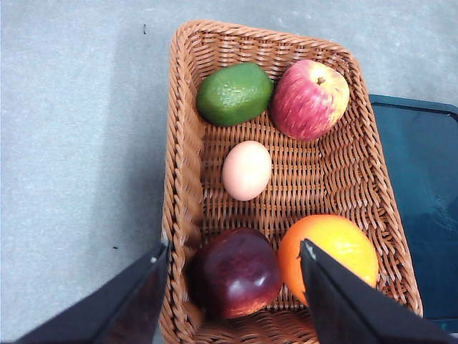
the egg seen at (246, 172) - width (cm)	4.3
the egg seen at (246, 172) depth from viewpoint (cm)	28.3
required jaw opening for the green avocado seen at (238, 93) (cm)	5.2
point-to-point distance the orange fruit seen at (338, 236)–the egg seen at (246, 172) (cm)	9.1
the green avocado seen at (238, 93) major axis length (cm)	7.8
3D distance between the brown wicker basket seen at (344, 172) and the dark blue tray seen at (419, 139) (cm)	15.2
